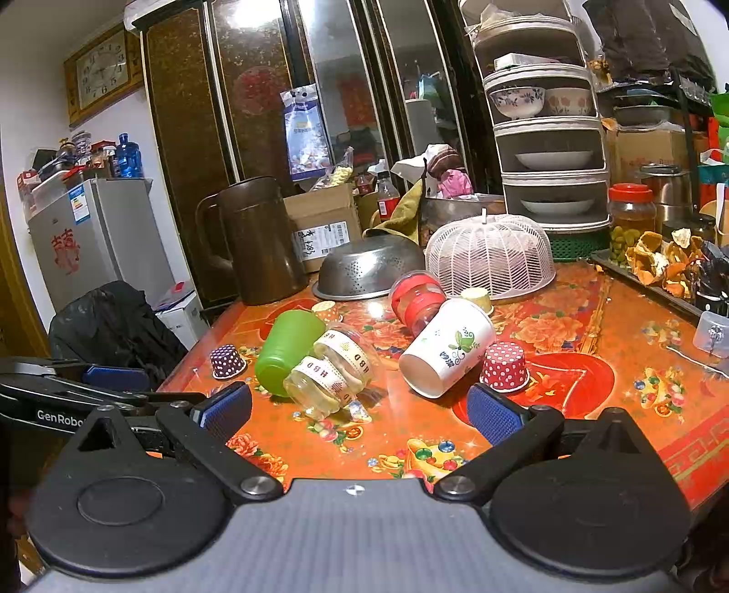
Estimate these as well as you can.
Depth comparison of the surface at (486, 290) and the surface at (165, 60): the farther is the surface at (165, 60).
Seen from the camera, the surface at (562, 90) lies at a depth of 0.450 meters.
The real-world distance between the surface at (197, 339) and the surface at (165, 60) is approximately 1.231 meters.
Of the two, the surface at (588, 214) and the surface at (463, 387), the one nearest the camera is the surface at (463, 387).
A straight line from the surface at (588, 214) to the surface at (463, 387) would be 0.486 meters long.
